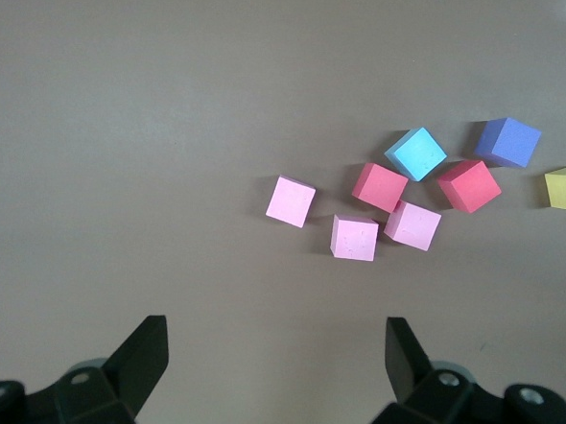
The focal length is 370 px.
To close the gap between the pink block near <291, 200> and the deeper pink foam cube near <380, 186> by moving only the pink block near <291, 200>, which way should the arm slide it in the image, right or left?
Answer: right
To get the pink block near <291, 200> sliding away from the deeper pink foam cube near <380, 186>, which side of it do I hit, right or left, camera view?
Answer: right
